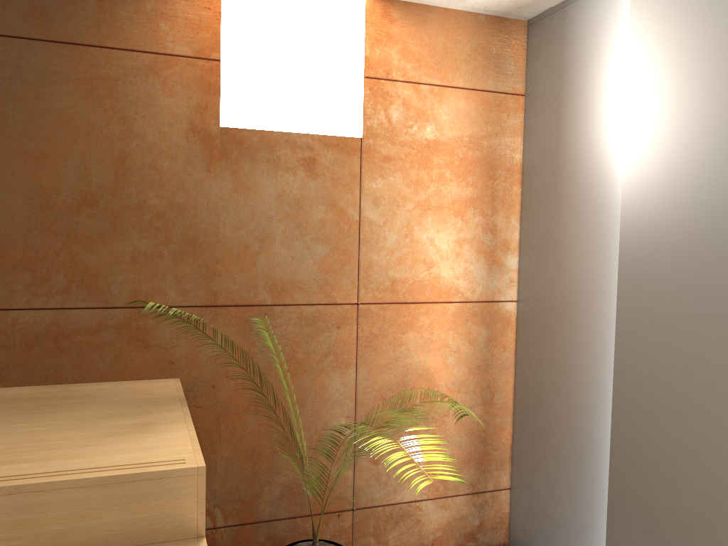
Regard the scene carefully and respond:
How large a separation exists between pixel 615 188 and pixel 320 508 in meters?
1.80

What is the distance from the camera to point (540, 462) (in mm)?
2834

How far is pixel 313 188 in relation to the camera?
2642 mm

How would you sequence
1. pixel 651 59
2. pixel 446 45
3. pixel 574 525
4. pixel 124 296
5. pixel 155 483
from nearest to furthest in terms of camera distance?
pixel 155 483 < pixel 651 59 < pixel 124 296 < pixel 574 525 < pixel 446 45

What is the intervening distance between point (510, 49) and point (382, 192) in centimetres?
93

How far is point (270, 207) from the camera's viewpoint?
2.59m

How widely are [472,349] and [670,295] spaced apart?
108 cm

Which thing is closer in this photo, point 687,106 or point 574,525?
point 687,106

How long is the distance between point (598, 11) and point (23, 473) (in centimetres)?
250

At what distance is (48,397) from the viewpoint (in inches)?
85.4

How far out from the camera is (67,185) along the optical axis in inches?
91.5

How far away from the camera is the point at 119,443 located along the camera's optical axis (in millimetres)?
1713

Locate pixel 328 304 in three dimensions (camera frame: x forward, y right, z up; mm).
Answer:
(2695, -153, -135)

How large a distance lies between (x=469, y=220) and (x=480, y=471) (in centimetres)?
119

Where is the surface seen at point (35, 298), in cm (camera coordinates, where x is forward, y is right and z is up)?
(231, -120, -10)

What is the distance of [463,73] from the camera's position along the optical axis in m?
2.85

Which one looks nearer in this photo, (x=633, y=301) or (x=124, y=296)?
(x=633, y=301)

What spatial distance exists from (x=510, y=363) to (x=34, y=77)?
7.65 feet

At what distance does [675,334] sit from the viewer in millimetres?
2009

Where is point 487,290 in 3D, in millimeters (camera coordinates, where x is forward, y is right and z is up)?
(2959, 579, -82)

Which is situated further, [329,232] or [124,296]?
[329,232]

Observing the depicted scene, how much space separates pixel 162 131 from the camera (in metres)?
2.43

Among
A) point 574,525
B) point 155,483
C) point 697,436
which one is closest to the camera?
point 155,483
